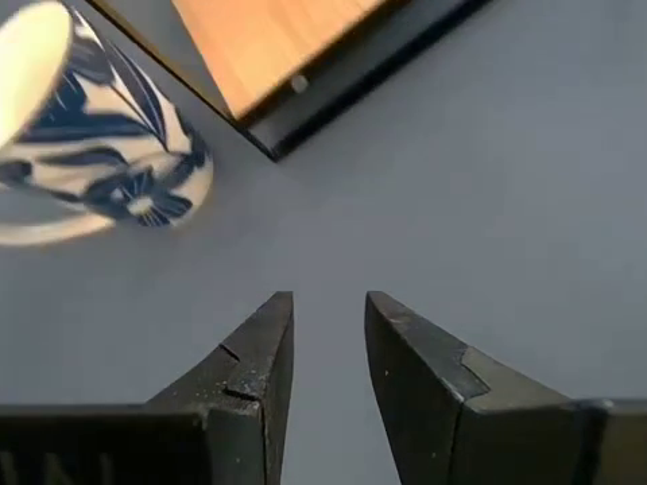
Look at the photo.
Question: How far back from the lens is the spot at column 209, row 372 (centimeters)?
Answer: 6 cm

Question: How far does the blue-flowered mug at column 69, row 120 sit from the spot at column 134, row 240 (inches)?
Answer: 5 in

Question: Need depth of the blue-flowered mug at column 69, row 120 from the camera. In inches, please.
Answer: 7 in

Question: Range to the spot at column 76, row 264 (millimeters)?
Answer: 314 mm

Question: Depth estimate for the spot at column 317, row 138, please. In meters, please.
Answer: 0.25 m

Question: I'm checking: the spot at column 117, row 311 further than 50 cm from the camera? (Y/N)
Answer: N

